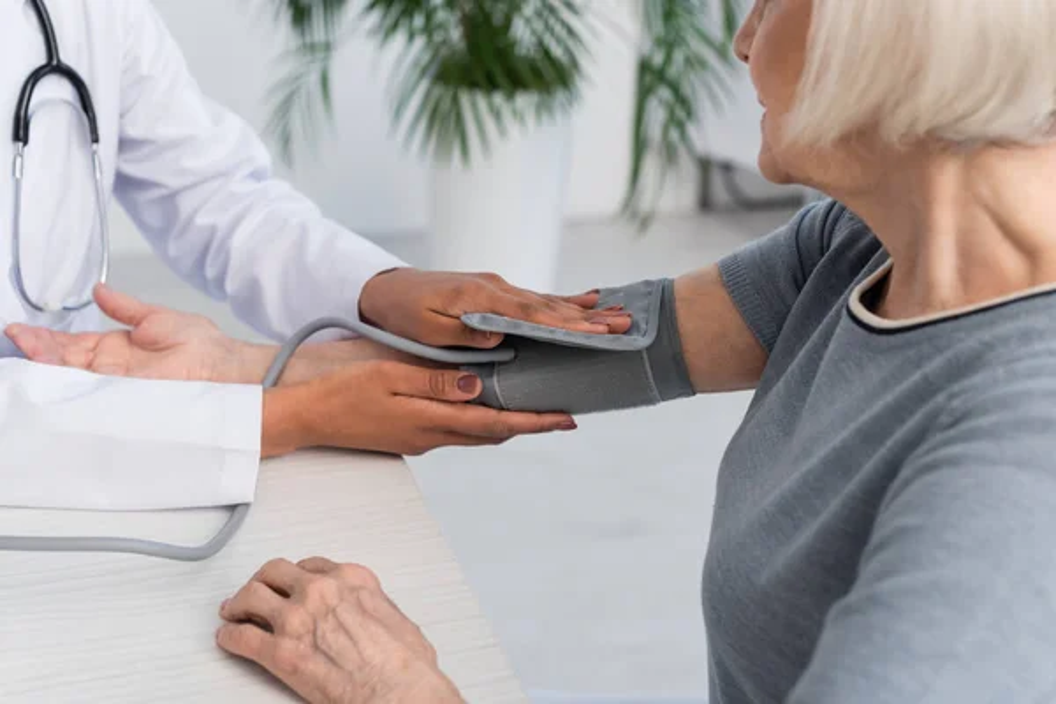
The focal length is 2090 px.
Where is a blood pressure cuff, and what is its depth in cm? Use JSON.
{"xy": [590, 359], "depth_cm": 135.3}
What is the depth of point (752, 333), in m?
1.355
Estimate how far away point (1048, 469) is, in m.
0.982
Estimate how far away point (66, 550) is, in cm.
118.8
